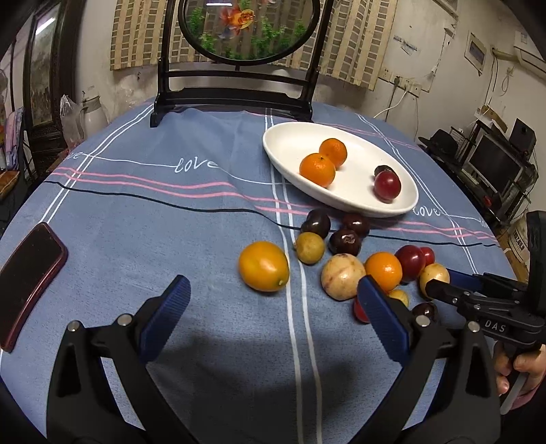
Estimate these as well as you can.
<question>What's the length of the vector from the yellow-orange fruit @ [263, 265] to the white oval plate @ [290, 146] in centimetres? Just the number.</question>
<answer>24</answer>
<question>Depth estimate for the yellow-orange fruit @ [263, 265], please. (in centimetres) Just the number.</question>
<answer>14</answer>
<question>Which one's further back, the surface at [180, 118] or the surface at [169, 303]?</question>
<answer>surface at [180, 118]</answer>
<question>Report the depth value at the surface at [444, 282]. (in centimetres) Just the number.</question>
<answer>15</answer>
<question>Which is closest to the camera between the white oval plate @ [290, 146] and the surface at [316, 100]?</question>
<answer>white oval plate @ [290, 146]</answer>
